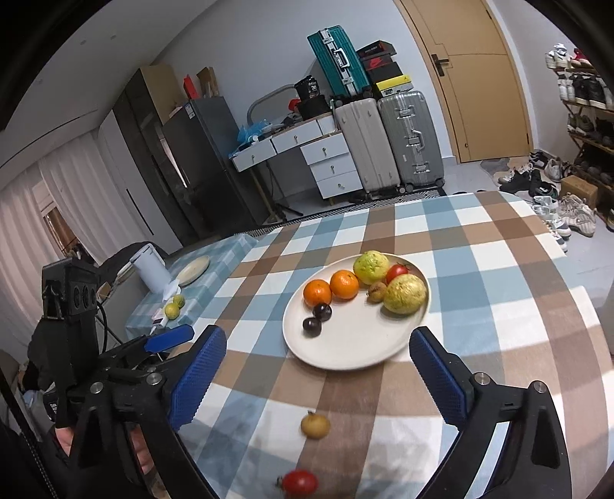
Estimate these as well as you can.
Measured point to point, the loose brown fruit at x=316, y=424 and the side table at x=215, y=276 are seventy-nine centimetres apart.
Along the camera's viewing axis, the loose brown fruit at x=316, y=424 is nineteen centimetres out.
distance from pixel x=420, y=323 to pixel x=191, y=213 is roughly two hundred eighty-six centimetres
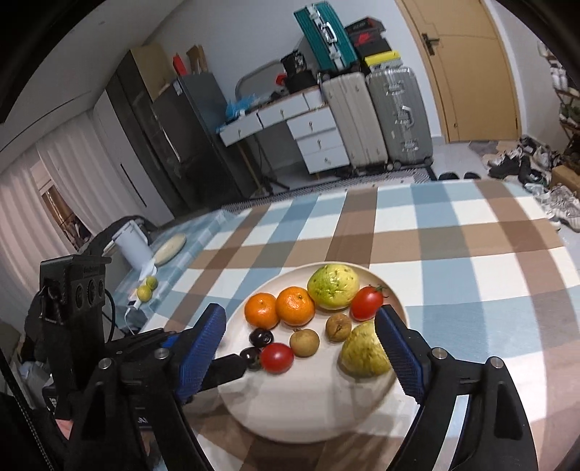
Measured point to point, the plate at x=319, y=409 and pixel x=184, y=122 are two hundred thirty-six centimetres apart.
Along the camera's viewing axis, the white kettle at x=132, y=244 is eighty-eight centimetres out.
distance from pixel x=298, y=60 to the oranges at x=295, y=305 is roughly one hundred seventy-six centimetres
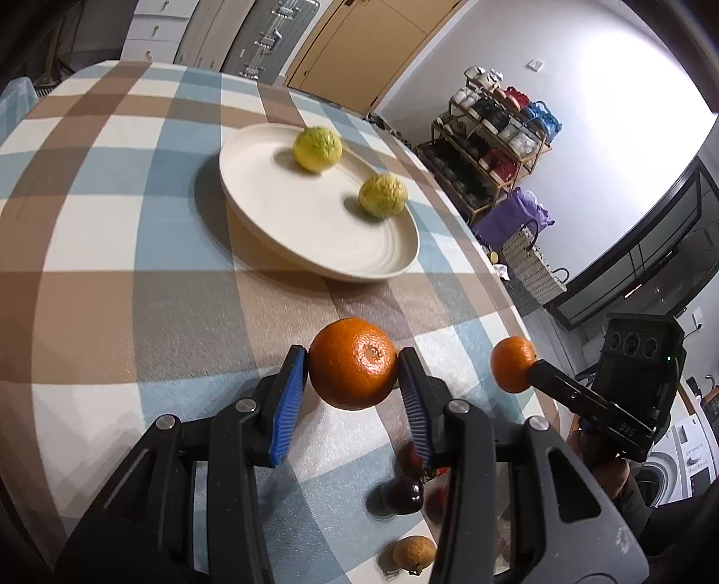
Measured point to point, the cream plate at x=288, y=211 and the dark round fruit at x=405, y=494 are twenty-one centimetres apart.
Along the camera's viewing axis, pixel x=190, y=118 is twenty-two centimetres out.
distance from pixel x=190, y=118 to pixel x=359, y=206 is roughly twenty-one centimetres
